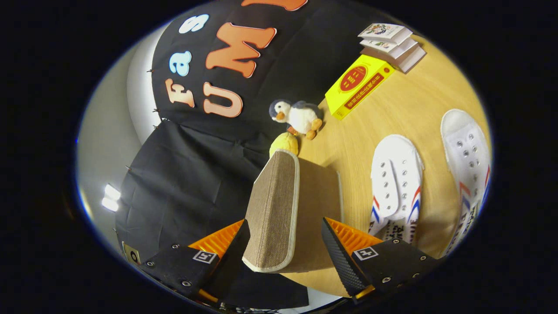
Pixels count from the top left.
[request] Measure the spot at column 225, row 179 to the yellow ball at column 284, row 144, straight line. Measure in centimetres.
[reply] ~66.0 centimetres
[request] how far away is the yellow carton at column 358, row 85 from the camera in this shot
Measure in centimetres.
[reply] ~30.7 centimetres
[request] The spot at column 191, row 239 closer than the toy penguin at column 298, row 115?
[reply] no
